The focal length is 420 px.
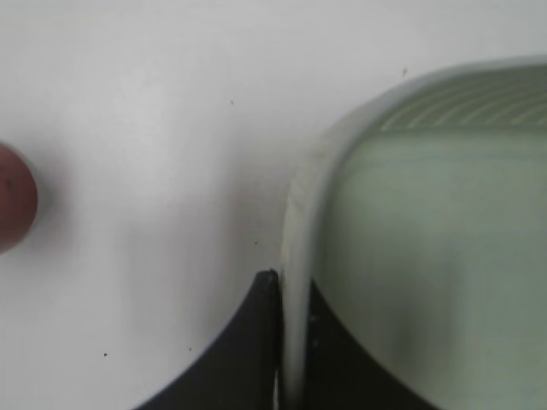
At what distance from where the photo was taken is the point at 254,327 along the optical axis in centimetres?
8.7

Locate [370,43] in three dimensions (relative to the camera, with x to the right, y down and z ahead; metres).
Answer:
(0.047, -0.074, 0.209)

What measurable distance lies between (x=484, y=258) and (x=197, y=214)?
0.14 m

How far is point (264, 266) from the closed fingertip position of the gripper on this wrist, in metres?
0.10

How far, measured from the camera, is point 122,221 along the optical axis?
20.9 centimetres

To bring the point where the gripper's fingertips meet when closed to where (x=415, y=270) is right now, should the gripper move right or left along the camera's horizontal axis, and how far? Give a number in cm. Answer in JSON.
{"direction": "right", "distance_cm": 6.1}

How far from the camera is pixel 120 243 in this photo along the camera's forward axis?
210 millimetres

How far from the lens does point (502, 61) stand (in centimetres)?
20.9

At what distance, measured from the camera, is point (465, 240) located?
19.2cm

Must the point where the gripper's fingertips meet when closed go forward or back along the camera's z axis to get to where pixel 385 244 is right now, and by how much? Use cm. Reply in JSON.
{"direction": "forward", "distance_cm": 6.7}

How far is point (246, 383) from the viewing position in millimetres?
68

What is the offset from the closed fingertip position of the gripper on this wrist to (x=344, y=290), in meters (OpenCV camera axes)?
(0.028, 0.011, 0.065)

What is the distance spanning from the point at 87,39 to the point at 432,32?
167mm

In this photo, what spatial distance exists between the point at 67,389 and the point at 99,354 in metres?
0.02

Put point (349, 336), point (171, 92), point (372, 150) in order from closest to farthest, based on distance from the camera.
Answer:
point (349, 336) < point (372, 150) < point (171, 92)

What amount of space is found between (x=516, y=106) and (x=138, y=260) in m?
0.19

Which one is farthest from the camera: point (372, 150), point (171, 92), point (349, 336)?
point (171, 92)

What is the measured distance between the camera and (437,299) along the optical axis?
0.19 meters

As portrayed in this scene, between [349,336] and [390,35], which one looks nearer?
[349,336]

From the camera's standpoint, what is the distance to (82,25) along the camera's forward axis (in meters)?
0.20

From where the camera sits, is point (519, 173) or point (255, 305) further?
point (519, 173)

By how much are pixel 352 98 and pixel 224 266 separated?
0.11 m

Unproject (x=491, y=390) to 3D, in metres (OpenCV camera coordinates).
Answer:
(0.102, 0.093, 0.200)

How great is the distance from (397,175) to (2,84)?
18.7 centimetres

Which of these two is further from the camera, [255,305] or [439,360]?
[439,360]

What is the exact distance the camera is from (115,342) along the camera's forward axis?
21.4 cm

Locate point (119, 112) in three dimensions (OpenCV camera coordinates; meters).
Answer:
(-0.076, -0.039, 0.204)
